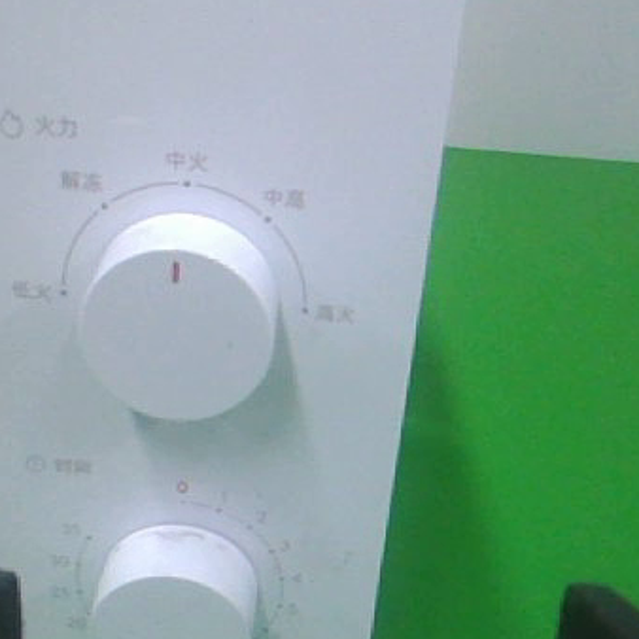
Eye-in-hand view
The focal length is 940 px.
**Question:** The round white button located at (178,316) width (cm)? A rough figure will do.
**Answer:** 3 cm

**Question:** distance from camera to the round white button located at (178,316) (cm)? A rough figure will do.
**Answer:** 17 cm

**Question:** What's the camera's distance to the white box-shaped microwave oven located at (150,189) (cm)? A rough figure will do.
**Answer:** 18 cm

